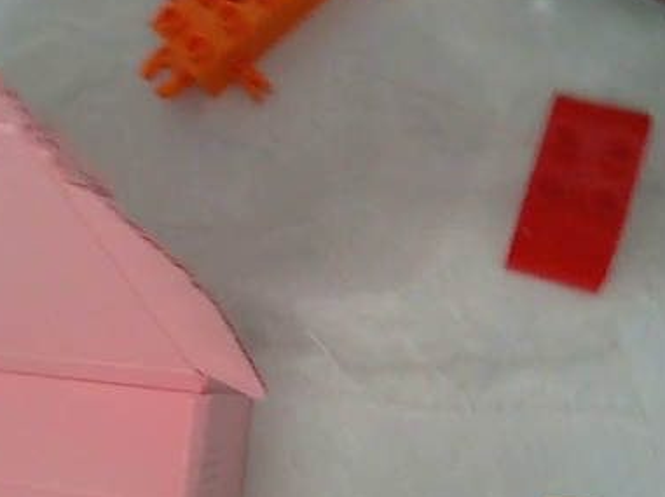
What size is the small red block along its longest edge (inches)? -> 2.3
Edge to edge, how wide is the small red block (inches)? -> 1.2
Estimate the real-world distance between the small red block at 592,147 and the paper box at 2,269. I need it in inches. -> 6.8
